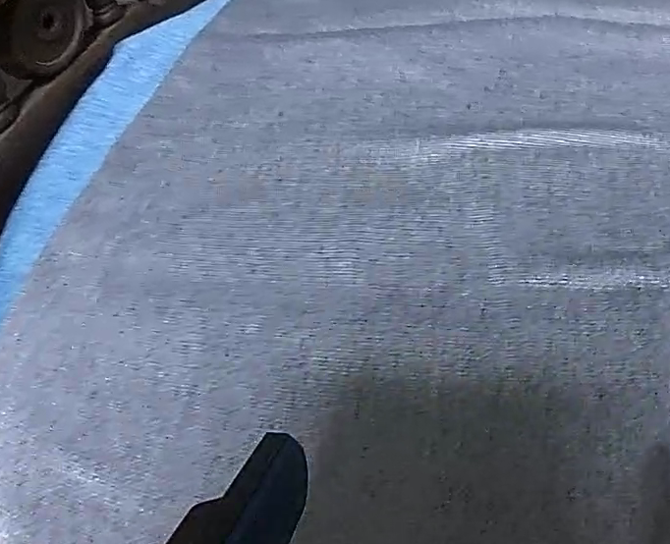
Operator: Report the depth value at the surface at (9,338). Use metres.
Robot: 0.216
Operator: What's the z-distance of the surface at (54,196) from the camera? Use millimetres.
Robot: 270
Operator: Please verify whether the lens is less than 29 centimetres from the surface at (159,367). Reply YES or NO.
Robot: YES
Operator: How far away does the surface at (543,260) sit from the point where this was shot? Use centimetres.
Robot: 18.1
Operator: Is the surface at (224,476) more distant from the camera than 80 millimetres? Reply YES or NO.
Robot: YES
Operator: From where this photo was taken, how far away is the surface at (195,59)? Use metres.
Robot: 0.327
